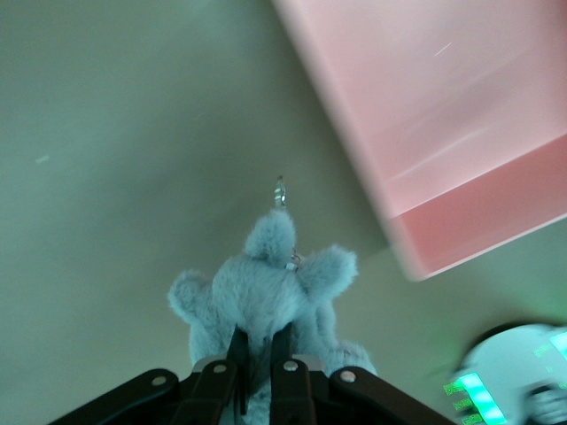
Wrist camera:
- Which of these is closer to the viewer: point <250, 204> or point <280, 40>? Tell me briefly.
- point <280, 40>
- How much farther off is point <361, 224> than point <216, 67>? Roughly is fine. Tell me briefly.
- 0.10 metres behind.
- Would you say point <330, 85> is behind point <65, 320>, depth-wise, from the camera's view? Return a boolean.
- False
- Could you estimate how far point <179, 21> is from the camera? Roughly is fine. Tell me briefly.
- Looks like 0.29 metres.
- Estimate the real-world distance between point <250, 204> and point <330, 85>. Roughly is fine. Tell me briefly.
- Close to 0.15 metres.
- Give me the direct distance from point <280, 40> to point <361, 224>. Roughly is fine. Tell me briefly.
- Just about 0.22 metres.
